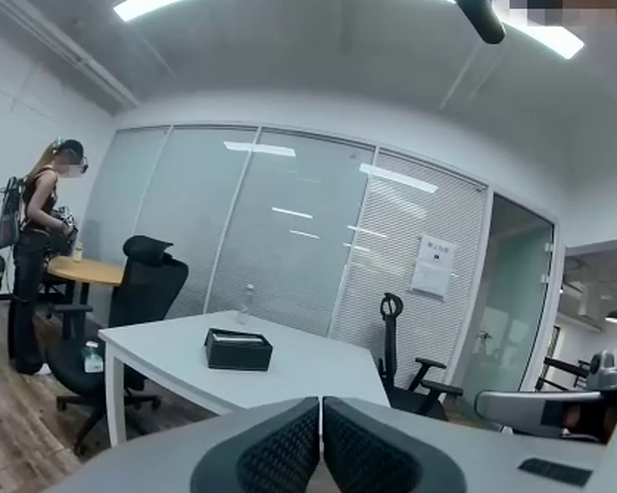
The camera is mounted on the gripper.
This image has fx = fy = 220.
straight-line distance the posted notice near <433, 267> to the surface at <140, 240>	2.06 meters
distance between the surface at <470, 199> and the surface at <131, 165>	3.59 meters
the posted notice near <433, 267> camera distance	1.66 meters
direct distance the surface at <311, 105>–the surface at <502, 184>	2.01 meters
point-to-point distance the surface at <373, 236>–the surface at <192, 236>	1.60 meters
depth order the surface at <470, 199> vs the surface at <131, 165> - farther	The surface at <131, 165>
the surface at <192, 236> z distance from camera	1.95 meters
